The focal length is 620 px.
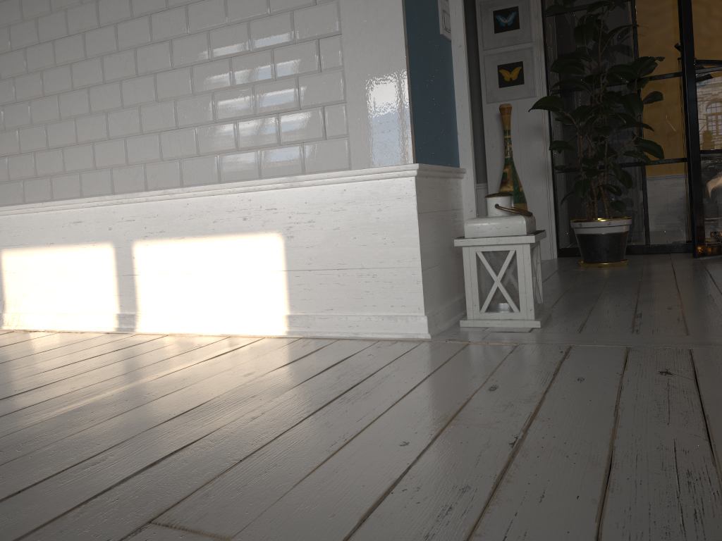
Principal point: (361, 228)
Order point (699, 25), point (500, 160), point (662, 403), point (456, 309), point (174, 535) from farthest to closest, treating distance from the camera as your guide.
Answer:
point (500, 160), point (699, 25), point (456, 309), point (662, 403), point (174, 535)

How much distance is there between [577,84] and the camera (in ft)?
12.7

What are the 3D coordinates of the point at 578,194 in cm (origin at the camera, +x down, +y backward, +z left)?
(-20, -374, -130)

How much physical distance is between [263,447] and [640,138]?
363 cm

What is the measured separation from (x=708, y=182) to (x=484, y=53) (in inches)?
69.7

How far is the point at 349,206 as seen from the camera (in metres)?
2.23

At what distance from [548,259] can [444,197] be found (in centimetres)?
237

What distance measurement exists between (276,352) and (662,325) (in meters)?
1.28

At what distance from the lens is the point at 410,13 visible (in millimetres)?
2173

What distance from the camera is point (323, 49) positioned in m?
2.22

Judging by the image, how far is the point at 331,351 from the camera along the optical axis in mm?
2050

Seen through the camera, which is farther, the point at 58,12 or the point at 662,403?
the point at 58,12

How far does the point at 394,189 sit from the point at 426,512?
135cm

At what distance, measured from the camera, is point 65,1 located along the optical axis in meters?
2.74

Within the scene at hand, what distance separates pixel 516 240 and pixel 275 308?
94 cm

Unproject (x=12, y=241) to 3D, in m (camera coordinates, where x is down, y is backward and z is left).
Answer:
(0.07, -3.02, 1.69)

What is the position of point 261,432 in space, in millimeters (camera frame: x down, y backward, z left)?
(431, -1310, 208)

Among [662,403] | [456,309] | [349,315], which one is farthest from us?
[456,309]

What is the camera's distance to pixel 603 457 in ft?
3.50

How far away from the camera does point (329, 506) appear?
96 centimetres

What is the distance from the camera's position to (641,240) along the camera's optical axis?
14.4 ft

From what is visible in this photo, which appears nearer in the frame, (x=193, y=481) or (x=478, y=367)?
(x=193, y=481)

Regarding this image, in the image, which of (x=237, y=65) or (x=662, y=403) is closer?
(x=662, y=403)
